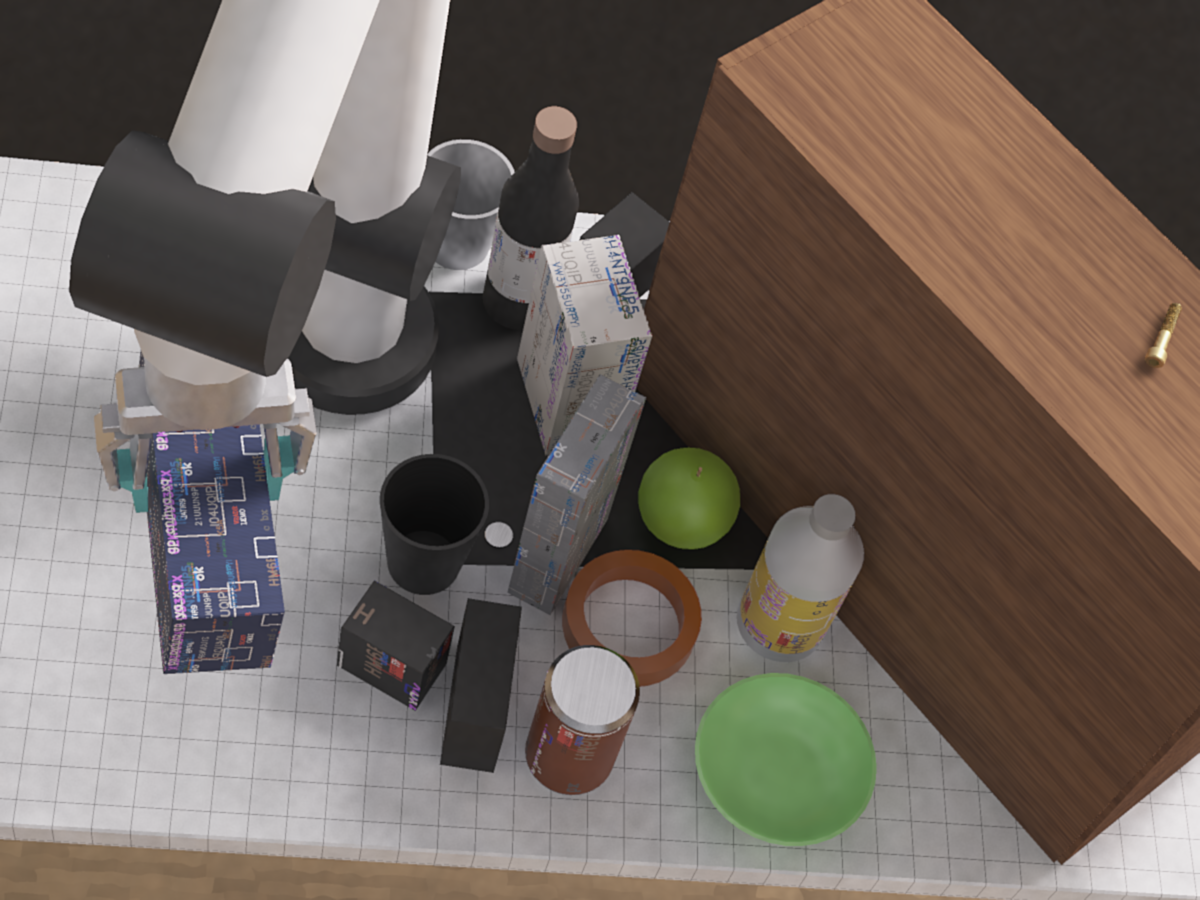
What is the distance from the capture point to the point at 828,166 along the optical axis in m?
1.470

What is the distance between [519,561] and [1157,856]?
0.522 metres

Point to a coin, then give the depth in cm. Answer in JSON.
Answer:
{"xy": [498, 535], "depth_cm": 173.6}

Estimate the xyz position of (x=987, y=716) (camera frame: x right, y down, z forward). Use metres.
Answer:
(0.280, 0.193, 1.641)

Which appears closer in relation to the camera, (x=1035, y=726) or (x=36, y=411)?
(x=1035, y=726)

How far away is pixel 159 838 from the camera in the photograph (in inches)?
62.49

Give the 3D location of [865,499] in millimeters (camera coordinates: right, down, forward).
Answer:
(190, 35, 1625)

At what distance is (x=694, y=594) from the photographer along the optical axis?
1711mm

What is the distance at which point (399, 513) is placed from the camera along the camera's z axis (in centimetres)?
169.1

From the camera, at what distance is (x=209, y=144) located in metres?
1.214

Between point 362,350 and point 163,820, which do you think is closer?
point 163,820

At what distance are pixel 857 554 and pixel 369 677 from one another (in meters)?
0.364

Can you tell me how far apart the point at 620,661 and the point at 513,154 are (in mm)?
864

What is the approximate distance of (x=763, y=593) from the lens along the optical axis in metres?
1.661

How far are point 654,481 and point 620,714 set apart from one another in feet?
0.762

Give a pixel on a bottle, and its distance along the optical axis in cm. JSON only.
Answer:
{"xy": [801, 580], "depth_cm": 161.6}

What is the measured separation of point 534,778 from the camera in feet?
5.393

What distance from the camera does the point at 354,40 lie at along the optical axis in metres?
1.240
